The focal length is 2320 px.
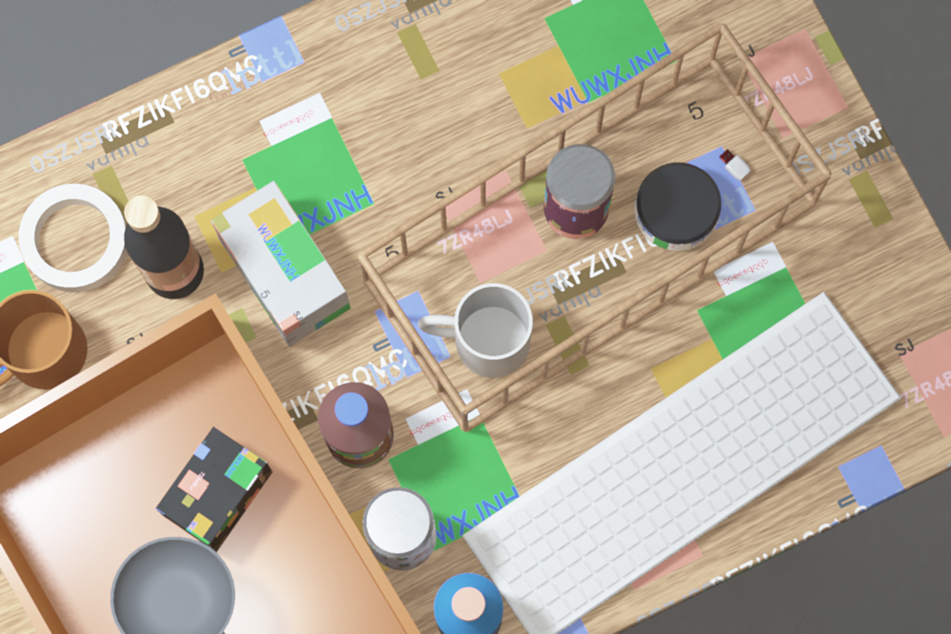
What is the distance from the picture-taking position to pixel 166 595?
218.3 centimetres

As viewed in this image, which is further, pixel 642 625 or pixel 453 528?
pixel 642 625

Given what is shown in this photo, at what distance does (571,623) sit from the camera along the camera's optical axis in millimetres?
2239

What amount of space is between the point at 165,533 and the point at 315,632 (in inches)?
6.95

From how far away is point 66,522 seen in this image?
7.450 ft

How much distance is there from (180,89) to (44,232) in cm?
20.1

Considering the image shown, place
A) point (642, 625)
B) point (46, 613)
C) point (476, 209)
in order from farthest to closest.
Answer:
point (642, 625) → point (476, 209) → point (46, 613)

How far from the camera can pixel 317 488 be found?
2.28 m

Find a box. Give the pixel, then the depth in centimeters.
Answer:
[281,263], 224.5 centimeters

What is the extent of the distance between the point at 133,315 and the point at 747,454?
2.051 ft

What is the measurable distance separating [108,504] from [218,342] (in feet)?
0.63

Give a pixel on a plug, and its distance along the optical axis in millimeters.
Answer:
(735, 165), 2337 millimeters

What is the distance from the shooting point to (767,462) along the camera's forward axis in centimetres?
226.7

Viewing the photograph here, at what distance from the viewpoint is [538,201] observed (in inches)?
92.15

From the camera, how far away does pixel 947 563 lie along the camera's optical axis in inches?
115.07

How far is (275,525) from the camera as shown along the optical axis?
2.27 m

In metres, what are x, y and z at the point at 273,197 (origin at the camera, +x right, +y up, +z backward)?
(-0.197, 0.116, -2.259)

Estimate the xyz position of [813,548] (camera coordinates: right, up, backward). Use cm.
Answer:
(42.6, -29.3, -292.7)

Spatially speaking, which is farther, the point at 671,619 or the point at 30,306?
the point at 671,619
